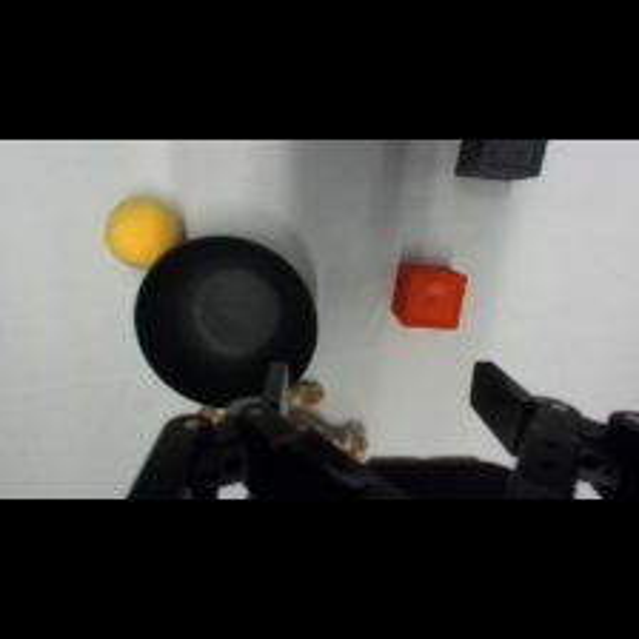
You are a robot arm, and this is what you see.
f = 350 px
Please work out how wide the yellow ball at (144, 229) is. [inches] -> I'd put it at 2.6 inches.
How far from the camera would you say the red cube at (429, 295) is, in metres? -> The depth is 0.334 metres.
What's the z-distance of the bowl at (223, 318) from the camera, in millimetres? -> It's roughly 385 millimetres from the lens.
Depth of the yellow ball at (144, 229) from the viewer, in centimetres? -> Around 31.0 centimetres.
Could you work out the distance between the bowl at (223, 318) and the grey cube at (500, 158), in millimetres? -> I get 308 millimetres.
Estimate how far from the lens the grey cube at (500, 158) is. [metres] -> 0.293 metres from the camera.
